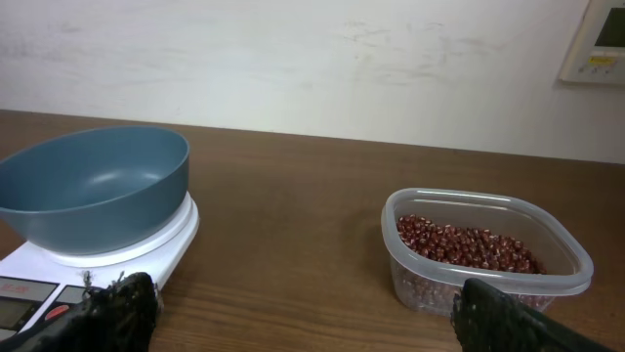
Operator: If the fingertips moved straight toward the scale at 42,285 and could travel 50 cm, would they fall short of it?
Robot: no
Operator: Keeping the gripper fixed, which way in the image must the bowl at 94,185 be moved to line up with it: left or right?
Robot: right
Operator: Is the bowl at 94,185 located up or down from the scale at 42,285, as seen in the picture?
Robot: up
